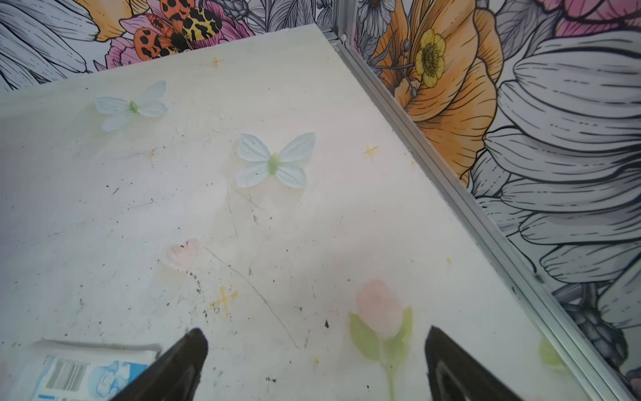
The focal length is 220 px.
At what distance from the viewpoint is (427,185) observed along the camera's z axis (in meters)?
0.261

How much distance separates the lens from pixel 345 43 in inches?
18.40

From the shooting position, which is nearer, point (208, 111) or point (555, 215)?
point (555, 215)

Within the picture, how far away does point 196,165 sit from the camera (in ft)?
0.919

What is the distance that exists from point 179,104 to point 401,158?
32.6cm

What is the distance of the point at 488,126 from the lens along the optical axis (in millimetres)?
260

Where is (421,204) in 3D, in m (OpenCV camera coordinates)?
(0.118, -0.006, 0.250)

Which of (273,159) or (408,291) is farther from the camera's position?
(273,159)

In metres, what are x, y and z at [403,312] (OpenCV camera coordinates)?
(0.079, 0.085, 0.201)

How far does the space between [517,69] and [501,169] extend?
97 millimetres

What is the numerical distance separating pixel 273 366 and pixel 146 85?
0.421 meters

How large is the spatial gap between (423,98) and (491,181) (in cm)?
15.2

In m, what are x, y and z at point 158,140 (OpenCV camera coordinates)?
(-0.211, -0.088, 0.301)

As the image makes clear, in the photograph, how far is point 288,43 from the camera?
403 millimetres

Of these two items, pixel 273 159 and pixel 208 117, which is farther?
pixel 208 117

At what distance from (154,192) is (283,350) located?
220mm

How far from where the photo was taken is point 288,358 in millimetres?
186

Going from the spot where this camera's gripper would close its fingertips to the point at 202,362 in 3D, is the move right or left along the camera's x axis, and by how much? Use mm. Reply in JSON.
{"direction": "left", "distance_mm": 45}

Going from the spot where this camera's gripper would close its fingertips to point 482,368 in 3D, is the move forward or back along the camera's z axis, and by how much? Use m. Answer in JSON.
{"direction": "back", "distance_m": 0.027}

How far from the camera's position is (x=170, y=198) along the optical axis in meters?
0.259

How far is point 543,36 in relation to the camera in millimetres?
194

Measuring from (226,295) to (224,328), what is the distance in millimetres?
26

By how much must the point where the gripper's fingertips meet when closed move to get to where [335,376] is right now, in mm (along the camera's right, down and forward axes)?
(18, 74, 86)

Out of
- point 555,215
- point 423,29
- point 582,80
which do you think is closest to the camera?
point 582,80

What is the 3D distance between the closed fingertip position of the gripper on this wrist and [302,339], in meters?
0.112

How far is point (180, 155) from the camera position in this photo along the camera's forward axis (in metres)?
0.288

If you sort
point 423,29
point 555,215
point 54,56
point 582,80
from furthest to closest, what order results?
point 54,56
point 423,29
point 555,215
point 582,80
